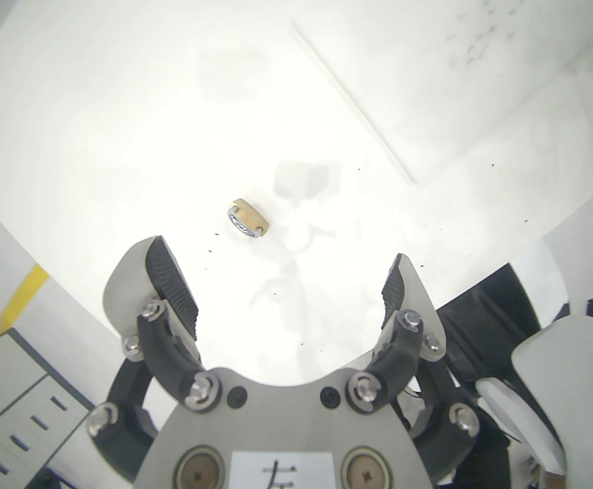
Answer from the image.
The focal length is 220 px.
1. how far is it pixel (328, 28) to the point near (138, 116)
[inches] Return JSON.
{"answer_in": 8.0}
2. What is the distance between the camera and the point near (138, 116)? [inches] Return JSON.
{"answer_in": 8.6}
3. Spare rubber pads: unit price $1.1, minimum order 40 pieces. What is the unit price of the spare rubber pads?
$1.1 each
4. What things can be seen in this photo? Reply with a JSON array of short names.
["white table surface", "small tan and silver round object", "two-fingered gripper", "white label with a black character", "yellow floor stripe", "white drawers", "black item at the right edge"]
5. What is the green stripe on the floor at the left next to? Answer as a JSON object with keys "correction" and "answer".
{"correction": "The stripe on the floor is yellow, not green.", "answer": "It is near the white drawers."}
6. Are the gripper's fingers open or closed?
The gripper's fingers are open, with a wide gap between them.
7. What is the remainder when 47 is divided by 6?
The remainder is 5
